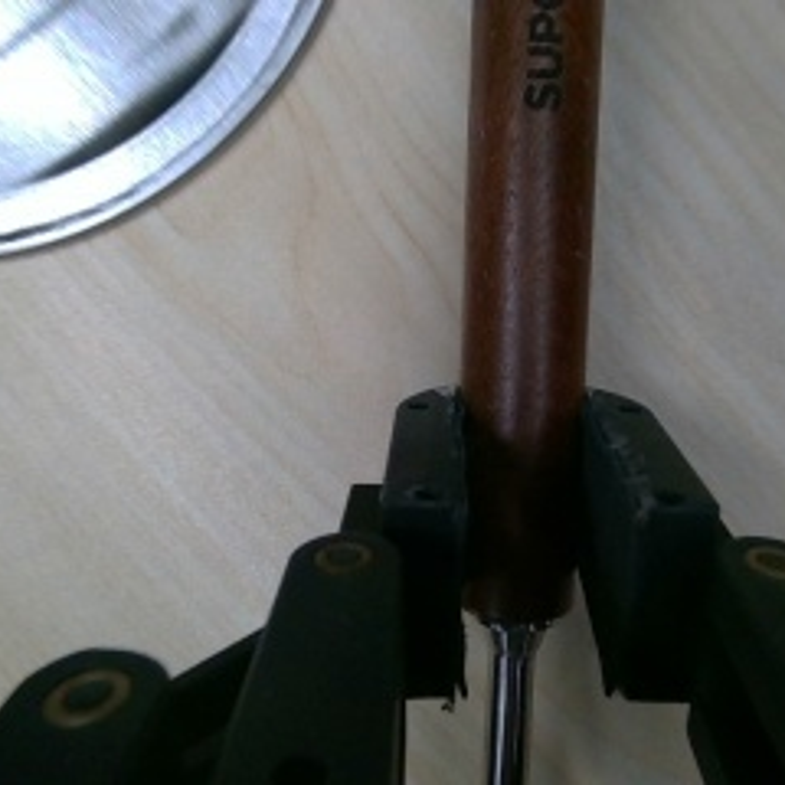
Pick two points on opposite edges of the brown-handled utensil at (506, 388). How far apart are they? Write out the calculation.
True span: about 1.5 cm
Opposite edges: (463, 387), (584, 392)
Apparent span = sqrt((584 - 463)^2 + (392 - 387)^2) = 121 px
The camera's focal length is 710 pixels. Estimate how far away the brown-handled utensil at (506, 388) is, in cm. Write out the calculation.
Depth = focal length * true span / apparent span = 710 * 1.5 / 121 = 8.8 cm
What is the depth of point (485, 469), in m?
0.089
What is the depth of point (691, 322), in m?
0.121
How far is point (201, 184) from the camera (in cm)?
12.3
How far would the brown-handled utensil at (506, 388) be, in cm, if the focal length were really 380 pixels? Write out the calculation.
Depth = focal length * true span / apparent span = 380 * 1.5 / 121 = 4.7 cm
